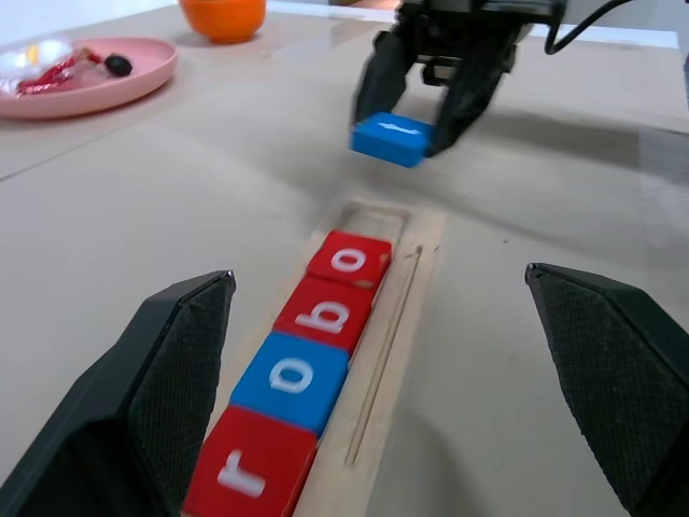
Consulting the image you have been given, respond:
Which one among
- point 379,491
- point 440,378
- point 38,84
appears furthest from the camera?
point 38,84

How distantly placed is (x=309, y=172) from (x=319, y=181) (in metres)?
0.01

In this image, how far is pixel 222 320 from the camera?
9.4 centimetres

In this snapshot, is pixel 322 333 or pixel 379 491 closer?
pixel 379 491

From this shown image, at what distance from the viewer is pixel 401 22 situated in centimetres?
21.7

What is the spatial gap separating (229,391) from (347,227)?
0.10 meters

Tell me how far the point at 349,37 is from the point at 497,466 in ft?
1.82

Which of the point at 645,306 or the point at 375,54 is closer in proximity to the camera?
the point at 645,306

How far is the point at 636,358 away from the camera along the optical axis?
6.5 centimetres

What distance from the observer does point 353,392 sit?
0.463 feet

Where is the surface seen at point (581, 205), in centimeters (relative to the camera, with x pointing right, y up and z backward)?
(13.1, 3.0, -23.7)

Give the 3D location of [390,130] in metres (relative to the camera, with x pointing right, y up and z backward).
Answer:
(0.018, 0.054, -0.180)

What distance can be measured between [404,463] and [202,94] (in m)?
0.37

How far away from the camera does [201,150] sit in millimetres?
298

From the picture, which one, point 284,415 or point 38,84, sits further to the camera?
point 38,84

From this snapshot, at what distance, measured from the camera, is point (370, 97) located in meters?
0.19

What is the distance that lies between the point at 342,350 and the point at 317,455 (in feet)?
0.12

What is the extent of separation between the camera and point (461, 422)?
0.14 metres

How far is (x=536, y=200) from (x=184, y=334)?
220 millimetres

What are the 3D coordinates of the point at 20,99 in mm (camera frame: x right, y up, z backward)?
(-252, 123, -323)

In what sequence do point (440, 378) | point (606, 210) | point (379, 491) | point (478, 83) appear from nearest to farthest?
point (379, 491) < point (440, 378) < point (478, 83) < point (606, 210)

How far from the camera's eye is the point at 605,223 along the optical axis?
0.22 metres

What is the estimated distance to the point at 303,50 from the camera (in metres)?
0.51
